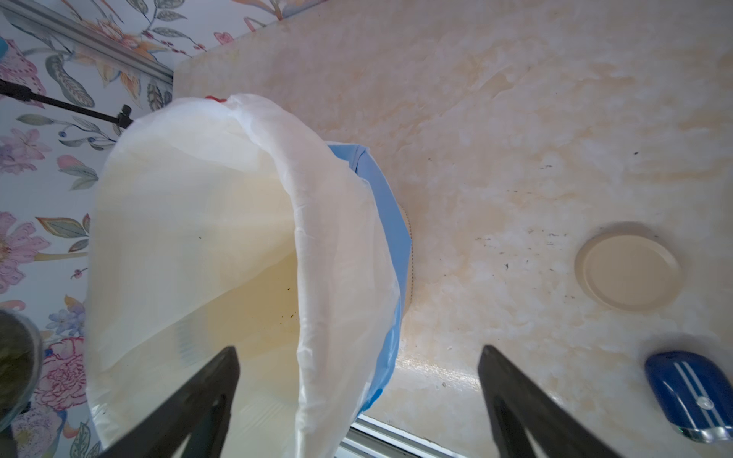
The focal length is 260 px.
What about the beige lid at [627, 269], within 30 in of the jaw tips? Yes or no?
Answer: yes
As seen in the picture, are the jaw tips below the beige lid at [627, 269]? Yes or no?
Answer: yes
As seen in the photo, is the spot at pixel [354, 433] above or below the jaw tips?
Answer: below
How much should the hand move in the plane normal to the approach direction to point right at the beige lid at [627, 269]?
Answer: 11.5 in right; 3.2 in down
